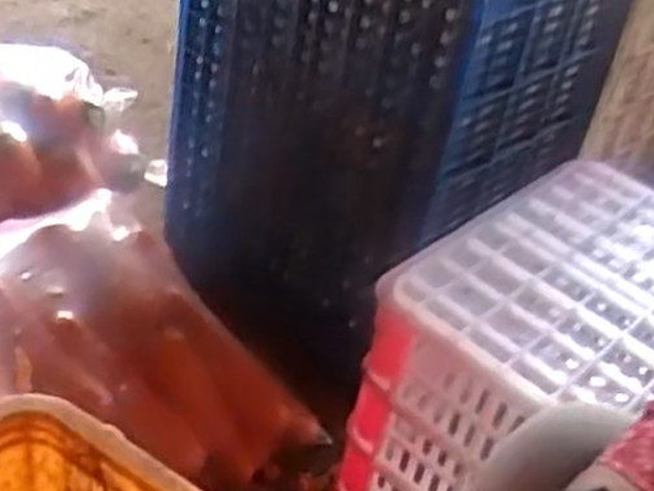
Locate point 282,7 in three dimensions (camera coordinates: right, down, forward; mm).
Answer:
(-42, -226, 928)

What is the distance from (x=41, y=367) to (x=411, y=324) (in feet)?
1.031

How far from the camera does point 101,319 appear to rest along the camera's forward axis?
0.868 m

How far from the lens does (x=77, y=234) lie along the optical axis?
0.941m

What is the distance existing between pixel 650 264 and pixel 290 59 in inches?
15.22

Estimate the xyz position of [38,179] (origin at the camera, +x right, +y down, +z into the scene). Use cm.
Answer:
(-30.5, -7.0, 103.6)

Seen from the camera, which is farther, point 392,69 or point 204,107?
point 204,107

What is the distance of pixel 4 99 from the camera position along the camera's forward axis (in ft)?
3.497

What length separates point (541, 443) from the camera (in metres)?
0.520

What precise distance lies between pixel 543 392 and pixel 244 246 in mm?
466

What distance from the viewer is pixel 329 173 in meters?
0.966

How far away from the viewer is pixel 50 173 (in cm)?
104.6

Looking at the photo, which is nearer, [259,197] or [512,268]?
[512,268]

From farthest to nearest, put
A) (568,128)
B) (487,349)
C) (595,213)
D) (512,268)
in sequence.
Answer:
1. (568,128)
2. (595,213)
3. (512,268)
4. (487,349)

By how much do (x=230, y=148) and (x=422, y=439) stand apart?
397mm

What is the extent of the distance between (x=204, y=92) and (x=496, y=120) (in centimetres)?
32.1

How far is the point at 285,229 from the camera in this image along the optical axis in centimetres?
107.6

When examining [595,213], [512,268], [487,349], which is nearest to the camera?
[487,349]

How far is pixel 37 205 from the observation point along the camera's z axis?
40.52 inches

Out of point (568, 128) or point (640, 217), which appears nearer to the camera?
point (640, 217)

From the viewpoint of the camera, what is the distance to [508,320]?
2.613ft

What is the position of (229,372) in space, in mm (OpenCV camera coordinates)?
(-91, 118, 921)

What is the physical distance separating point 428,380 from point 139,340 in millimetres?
262
